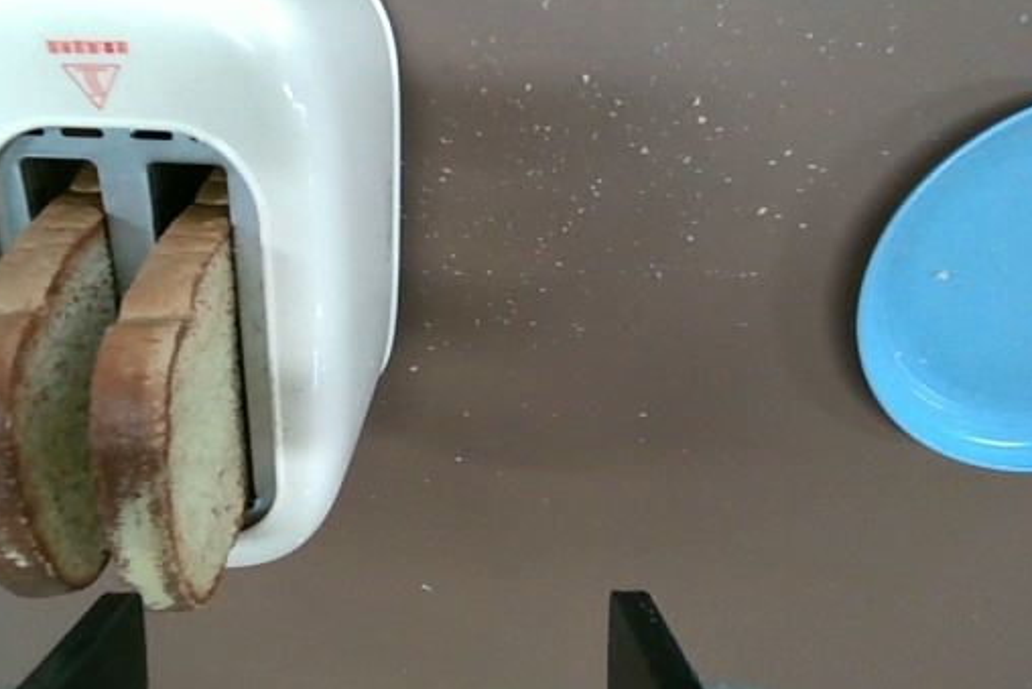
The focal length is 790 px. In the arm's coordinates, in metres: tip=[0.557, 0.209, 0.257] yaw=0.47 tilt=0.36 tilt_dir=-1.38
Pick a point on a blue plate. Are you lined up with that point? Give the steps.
Blue plate: pixel (965, 293)
Going straight down, the gripper lands at: (460, 215)
Offset right in the picture ≈ 0.253 m
Offset up in the picture ≈ -0.036 m
Picture right, in the arm's axes = (cos(yaw), sin(yaw)) = (cos(0.47), sin(0.47)) = (0.892, 0.453)
Picture up, in the arm's axes = (-sin(yaw), cos(yaw)) = (-0.453, 0.892)
Move = offset right × picture right + offset up × picture up = 0.253 × (0.892, 0.453) + (-0.036) × (-0.453, 0.892) = (0.242, 0.082) m
Goal = tip + move = (0.557, 0.209) + (0.242, 0.082) = (0.799, 0.291) m
Length of the move = √(0.242² + 0.082²) = 0.256 m
Lined up (within 0.02 m)? 0.256 ≥ 0.02, so no
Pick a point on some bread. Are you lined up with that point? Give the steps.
Bread: pixel (13, 368)
Going straight down, the gripper lands at: (460, 215)
Offset right in the picture ≈ -0.099 m
Offset up in the picture ≈ 0.031 m (as if seen from straight overhead; perspective puts the point's pixel below the landing spot)
Picture right, in the arm's axes = (cos(yaw), sin(yaw)) = (cos(0.47), sin(0.47)) = (0.892, 0.453)
Picture up, in the arm's axes = (-sin(yaw), cos(yaw)) = (-0.453, 0.892)
Move = offset right × picture right + offset up × picture up = -0.099 × (0.892, 0.453) + 0.031 × (-0.453, 0.892) = (-0.102, -0.017) m
Goal = tip + move = (0.557, 0.209) + (-0.102, -0.017) = (0.455, 0.192) m
Length of the move = √((-0.102)² + (-0.017)²) = 0.103 m
Lined up (within 0.02 m)? 0.103 ≥ 0.02, so no
